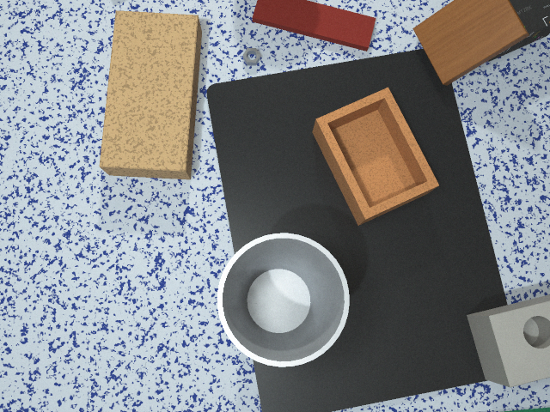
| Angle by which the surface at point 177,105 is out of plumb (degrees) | 90 degrees |
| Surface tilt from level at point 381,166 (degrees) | 0 degrees |
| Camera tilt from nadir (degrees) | 10 degrees |
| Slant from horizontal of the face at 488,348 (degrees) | 90 degrees |
